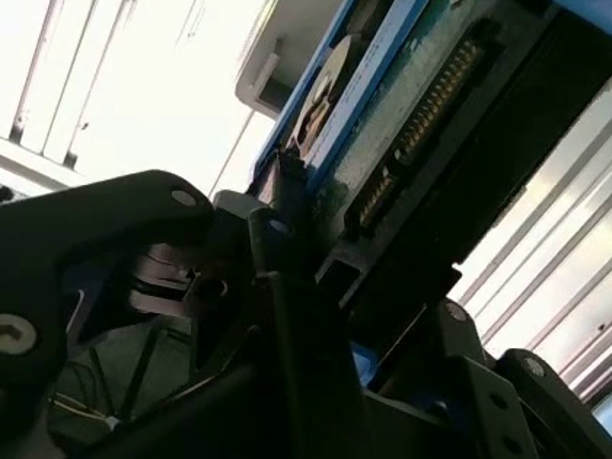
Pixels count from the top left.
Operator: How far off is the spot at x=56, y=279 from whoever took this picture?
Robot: 0.079 meters or so.
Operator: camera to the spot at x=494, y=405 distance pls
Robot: Close to 0.094 meters.
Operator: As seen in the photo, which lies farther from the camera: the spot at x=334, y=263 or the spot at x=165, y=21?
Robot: The spot at x=165, y=21 is deeper.
